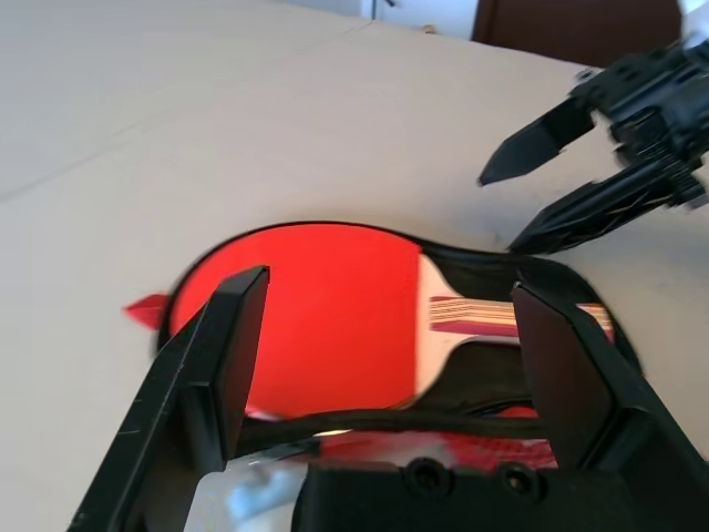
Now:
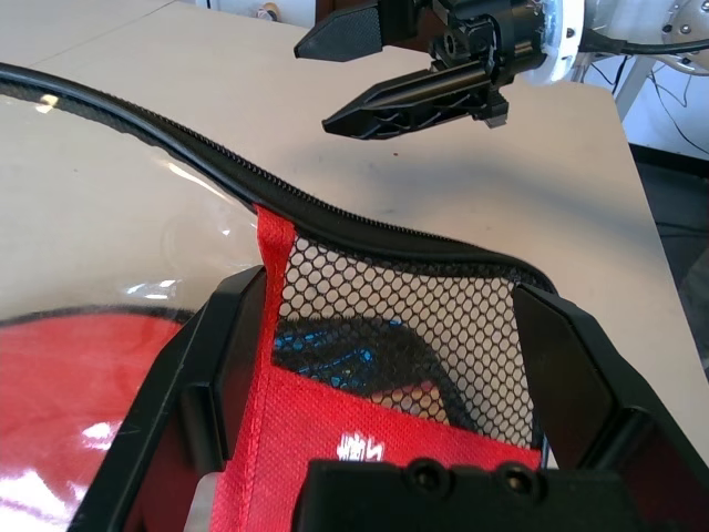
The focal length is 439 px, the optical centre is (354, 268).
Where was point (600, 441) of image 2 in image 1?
on the gripper
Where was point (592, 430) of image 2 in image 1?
on the gripper
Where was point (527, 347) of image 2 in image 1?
on the gripper
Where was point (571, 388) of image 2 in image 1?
on the gripper
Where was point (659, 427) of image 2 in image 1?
on the gripper
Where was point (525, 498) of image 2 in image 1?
on the gripper
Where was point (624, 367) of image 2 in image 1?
on the gripper
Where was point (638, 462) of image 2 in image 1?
on the gripper
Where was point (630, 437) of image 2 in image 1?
on the gripper
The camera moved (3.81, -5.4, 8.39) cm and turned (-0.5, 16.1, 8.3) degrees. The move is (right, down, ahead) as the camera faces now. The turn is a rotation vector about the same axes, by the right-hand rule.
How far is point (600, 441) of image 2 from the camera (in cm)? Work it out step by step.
In image 1: it moves with the camera, so can't triangulate
Estimated depth ≈ 8.2 cm
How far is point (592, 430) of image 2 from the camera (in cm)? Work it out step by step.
In image 1: it moves with the camera, so can't triangulate
Estimated depth ≈ 8.5 cm
